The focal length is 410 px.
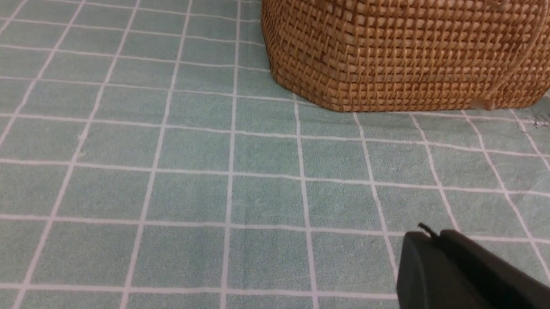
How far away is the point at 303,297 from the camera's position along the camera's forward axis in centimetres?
21.5

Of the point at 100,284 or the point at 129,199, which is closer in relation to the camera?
the point at 100,284

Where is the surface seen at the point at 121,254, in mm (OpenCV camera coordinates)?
(-80, 52, 217)

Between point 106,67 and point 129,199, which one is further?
point 106,67

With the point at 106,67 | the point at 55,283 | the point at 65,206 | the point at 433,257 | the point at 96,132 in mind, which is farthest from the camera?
the point at 106,67

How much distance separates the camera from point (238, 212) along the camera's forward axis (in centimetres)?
24.7

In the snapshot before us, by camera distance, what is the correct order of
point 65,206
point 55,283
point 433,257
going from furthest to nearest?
point 65,206, point 55,283, point 433,257

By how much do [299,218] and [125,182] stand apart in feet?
0.35

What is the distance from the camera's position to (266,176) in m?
0.27

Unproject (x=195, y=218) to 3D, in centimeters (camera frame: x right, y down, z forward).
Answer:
(-4.6, 3.7, 24.0)

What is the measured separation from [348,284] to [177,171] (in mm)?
124

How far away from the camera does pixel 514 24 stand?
0.939ft

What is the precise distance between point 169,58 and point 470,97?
0.809 ft

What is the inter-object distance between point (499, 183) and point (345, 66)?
14.0 centimetres

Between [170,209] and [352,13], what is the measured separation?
0.17 metres

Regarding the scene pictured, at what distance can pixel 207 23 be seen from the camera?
15.87 inches

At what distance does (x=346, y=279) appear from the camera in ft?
0.74

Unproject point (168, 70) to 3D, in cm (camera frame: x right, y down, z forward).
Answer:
(-8.7, -6.9, 34.0)

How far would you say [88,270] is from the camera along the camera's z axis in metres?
0.21

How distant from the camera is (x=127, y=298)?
20.1cm

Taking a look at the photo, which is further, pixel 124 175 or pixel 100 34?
pixel 100 34

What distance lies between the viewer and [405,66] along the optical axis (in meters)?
0.29

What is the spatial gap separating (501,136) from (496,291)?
297 mm
